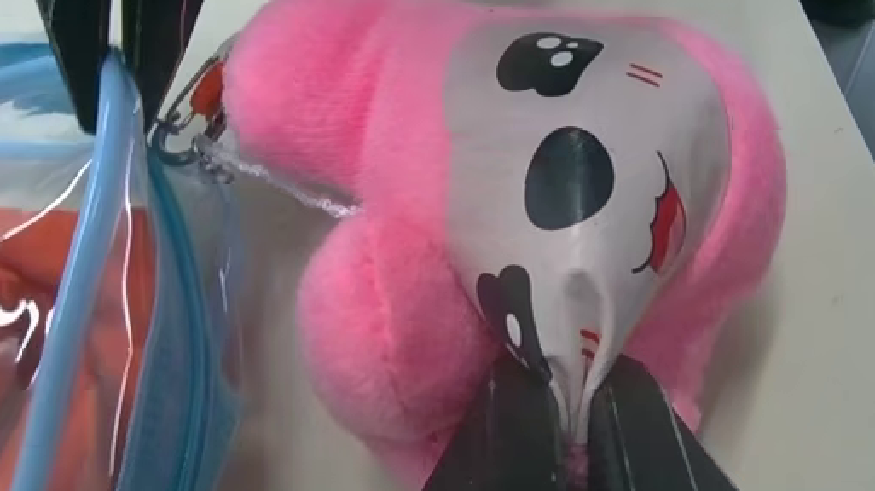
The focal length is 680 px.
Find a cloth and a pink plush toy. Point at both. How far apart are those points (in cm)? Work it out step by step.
Cloth: pixel (14, 273), depth ≈ 13.3 cm
Pink plush toy: pixel (565, 176), depth ≈ 8.6 cm
Gap in the image plane ≈ 10.7 cm
Depth gap = 13.3 - 8.6 = 4.7 cm
Straight-line distance = √(gap in the image plane² + depth gap²) = √(10.7² + 4.7²) = 11.7 cm
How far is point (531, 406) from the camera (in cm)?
7.2
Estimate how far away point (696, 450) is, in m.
0.070
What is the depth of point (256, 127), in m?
0.108
